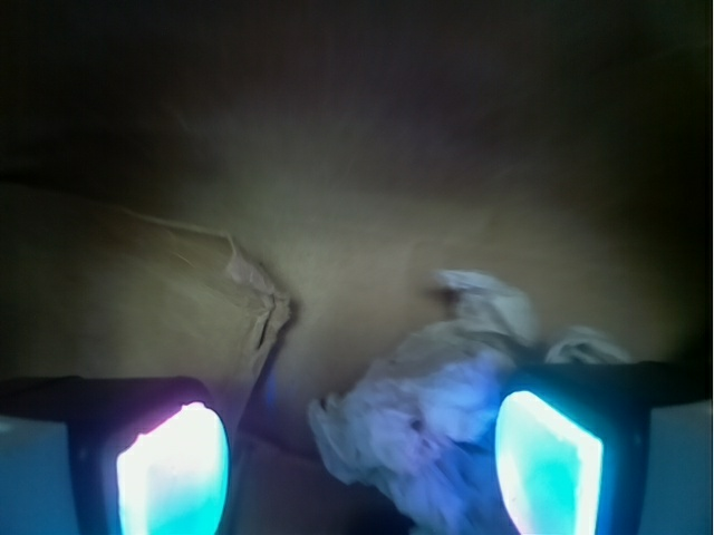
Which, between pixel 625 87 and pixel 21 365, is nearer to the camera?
pixel 625 87

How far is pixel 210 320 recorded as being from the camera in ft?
0.295

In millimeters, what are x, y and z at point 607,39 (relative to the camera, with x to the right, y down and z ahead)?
(45, -40, 56)

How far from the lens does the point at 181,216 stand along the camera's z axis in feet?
0.300

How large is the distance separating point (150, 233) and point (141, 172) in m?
0.017

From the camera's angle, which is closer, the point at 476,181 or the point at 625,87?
the point at 625,87

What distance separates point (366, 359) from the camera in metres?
0.093

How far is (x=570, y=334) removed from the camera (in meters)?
0.094

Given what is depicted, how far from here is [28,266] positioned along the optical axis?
0.091m

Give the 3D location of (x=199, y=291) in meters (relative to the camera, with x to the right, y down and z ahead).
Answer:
(-0.034, 0.004, 0.090)

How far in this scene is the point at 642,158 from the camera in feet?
0.258

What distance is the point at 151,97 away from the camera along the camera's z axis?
78 mm

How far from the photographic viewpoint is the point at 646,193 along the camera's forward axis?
8.6 centimetres

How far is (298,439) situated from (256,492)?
0.017 metres

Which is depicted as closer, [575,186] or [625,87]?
[625,87]

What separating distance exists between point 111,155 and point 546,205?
0.367ft

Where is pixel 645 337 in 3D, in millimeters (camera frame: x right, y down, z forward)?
(83, 17, 93)

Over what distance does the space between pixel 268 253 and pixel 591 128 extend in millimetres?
80

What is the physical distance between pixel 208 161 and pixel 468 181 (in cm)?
6.5

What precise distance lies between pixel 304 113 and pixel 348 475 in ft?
0.286

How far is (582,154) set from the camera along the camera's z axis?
0.082m
